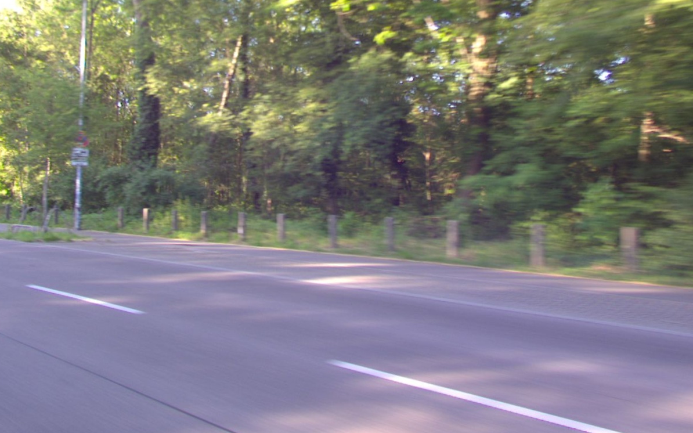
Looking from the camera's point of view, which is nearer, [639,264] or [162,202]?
[639,264]

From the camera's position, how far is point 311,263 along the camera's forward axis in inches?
460

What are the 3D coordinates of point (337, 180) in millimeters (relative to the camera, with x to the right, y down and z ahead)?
(-348, -1301, 21279)

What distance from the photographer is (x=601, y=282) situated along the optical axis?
32.8 ft

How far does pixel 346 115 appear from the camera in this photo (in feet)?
57.4

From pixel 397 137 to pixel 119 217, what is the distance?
41.9ft

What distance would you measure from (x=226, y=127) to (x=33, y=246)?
27.3 ft

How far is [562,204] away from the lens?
14.0m

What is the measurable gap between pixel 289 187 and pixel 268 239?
6.06m

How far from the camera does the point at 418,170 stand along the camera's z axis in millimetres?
20037

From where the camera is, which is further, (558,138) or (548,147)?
(558,138)

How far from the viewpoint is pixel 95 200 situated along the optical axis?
28147 millimetres

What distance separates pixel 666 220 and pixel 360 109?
8.04 metres

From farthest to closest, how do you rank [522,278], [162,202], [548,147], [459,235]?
[162,202], [548,147], [459,235], [522,278]

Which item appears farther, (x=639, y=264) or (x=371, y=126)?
(x=371, y=126)

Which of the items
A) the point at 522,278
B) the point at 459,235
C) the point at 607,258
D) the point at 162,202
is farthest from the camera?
the point at 162,202

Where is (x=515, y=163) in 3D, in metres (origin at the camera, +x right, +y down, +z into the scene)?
(4.58, -1.43, 16.05)

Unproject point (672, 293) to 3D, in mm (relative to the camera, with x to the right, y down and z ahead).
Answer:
(4691, 1061, 8786)

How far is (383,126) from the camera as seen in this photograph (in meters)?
16.3

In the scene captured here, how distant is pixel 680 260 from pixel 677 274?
78 cm

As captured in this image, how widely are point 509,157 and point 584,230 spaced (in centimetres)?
409

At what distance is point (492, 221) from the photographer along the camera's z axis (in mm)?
17371

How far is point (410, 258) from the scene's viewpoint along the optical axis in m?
12.8
